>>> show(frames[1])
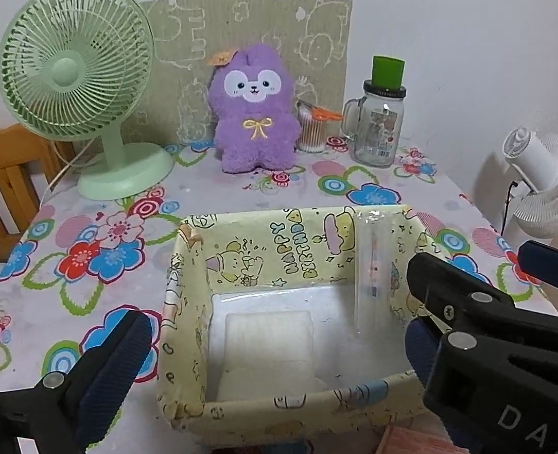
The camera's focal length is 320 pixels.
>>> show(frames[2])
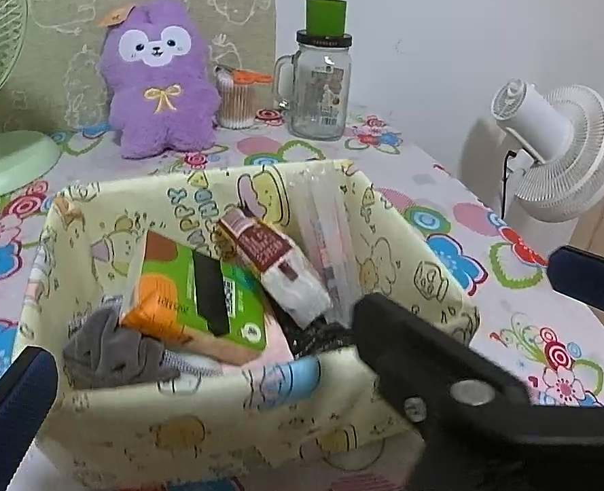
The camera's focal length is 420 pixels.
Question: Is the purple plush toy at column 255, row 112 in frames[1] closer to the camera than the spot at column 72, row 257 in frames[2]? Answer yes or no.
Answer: No

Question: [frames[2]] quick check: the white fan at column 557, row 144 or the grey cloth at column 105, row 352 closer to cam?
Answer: The grey cloth

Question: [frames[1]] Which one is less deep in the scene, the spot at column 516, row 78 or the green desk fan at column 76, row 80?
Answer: The green desk fan at column 76, row 80

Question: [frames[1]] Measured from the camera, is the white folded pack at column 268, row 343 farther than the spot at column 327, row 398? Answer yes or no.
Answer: Yes

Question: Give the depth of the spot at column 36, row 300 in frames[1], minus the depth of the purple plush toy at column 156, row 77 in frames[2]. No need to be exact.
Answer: -165 millimeters

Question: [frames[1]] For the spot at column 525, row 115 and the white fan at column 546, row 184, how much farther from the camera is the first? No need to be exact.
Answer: 97 millimeters

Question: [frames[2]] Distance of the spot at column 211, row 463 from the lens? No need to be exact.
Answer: 165 millimeters

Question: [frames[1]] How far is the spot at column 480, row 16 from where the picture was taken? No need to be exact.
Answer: 479 millimeters

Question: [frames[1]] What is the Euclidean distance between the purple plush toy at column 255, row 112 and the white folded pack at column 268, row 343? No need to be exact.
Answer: 349 millimeters

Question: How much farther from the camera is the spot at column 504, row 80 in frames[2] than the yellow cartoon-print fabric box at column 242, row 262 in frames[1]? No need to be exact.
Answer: 517 millimeters

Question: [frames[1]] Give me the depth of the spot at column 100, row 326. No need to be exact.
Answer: 264 millimeters

